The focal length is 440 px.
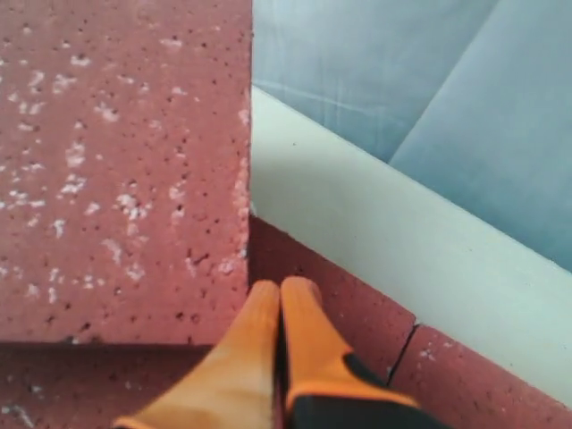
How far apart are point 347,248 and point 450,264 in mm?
56

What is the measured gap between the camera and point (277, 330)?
0.095m

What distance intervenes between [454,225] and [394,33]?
108 millimetres

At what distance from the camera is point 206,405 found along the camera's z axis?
0.063m

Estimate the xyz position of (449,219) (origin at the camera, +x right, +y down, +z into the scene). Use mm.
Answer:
(91, 13, 246)

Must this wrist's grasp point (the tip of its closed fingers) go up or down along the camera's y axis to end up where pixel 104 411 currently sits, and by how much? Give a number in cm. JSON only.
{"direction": "down", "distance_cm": 4.0}

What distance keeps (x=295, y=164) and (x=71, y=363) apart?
0.482 ft

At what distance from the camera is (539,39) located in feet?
0.588

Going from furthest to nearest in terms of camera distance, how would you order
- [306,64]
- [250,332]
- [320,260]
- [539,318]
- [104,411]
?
1. [306,64]
2. [539,318]
3. [320,260]
4. [104,411]
5. [250,332]

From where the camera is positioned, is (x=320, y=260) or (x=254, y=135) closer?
(x=320, y=260)

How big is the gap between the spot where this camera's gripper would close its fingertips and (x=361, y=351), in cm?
6.0

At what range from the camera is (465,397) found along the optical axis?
162 mm

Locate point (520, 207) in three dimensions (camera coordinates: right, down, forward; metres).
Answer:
(0.145, 0.007, 0.272)

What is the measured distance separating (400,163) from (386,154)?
1.2cm

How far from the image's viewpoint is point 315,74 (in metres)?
0.278

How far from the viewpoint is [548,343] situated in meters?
0.226

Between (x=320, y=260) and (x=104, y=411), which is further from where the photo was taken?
(x=320, y=260)

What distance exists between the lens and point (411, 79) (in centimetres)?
23.7

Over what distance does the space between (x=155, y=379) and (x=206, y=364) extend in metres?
0.090

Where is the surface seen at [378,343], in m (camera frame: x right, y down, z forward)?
(0.035, 0.055, 0.167)

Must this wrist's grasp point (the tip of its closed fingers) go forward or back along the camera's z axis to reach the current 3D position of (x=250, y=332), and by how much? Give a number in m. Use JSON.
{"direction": "back", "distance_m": 0.032}

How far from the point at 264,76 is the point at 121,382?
0.724 ft

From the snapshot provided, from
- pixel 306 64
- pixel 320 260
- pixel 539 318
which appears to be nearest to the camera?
pixel 320 260

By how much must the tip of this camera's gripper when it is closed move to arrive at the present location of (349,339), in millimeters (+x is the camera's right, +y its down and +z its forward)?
(25, 22, 46)

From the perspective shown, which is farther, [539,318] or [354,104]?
[354,104]

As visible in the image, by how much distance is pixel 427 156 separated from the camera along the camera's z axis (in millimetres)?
282

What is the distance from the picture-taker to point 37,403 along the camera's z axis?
0.487 ft
